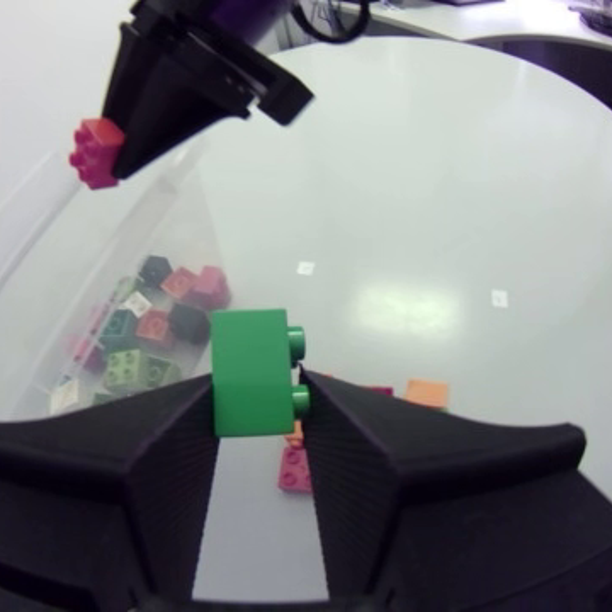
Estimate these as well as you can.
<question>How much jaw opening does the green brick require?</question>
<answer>1.9 cm.</answer>
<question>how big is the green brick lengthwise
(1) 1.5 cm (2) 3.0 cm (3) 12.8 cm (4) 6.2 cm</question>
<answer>2</answer>
